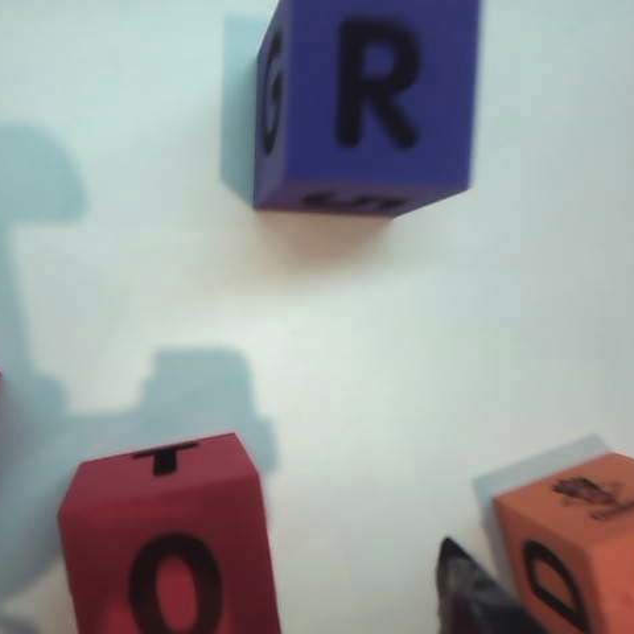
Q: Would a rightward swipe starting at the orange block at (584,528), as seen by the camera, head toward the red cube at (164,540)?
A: no
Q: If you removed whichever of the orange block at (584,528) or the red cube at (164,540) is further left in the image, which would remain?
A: the orange block
